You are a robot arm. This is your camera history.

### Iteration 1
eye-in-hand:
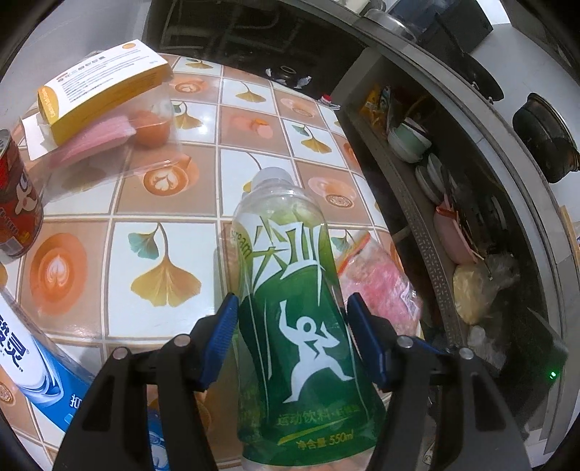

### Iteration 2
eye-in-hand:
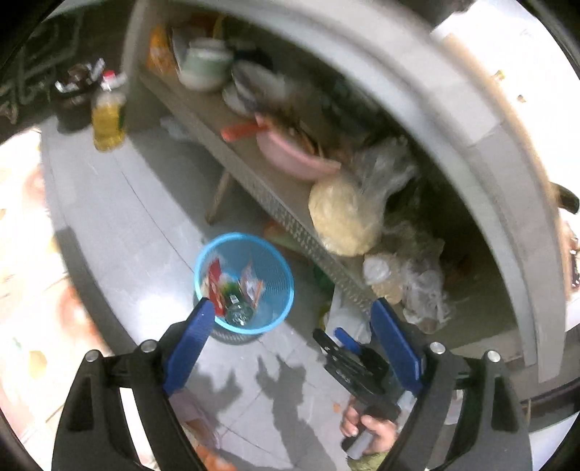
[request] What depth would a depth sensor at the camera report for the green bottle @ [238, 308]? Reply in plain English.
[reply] The green bottle @ [238, 308] lies at roughly 51.7 cm from the camera.
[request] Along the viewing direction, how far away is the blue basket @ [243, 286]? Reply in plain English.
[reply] Seen from the camera, the blue basket @ [243, 286] lies at a depth of 56.4 cm.
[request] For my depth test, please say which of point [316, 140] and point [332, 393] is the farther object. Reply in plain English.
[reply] Checking point [316, 140] against point [332, 393], the farther from the camera turns out to be point [332, 393].
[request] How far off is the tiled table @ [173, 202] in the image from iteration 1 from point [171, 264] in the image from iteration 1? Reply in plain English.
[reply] Straight-line distance, point [171, 264] in the image from iteration 1 to the tiled table @ [173, 202] in the image from iteration 1: 5.6 cm.
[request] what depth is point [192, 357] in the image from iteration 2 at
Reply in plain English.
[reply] The estimated depth of point [192, 357] in the image from iteration 2 from the camera is 8.4 cm.
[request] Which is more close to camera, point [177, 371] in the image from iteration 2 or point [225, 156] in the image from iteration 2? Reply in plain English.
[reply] Of the two, point [177, 371] in the image from iteration 2 and point [225, 156] in the image from iteration 2, the one nearest the camera is point [177, 371] in the image from iteration 2.
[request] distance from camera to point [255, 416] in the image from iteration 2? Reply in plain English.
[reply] The z-distance from the camera to point [255, 416] in the image from iteration 2 is 54.0 cm.
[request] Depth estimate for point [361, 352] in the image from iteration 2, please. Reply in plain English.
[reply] Point [361, 352] in the image from iteration 2 sits 30.9 cm from the camera.
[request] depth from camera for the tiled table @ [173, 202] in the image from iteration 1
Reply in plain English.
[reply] Looking through the camera, the tiled table @ [173, 202] in the image from iteration 1 is about 17.2 cm away.
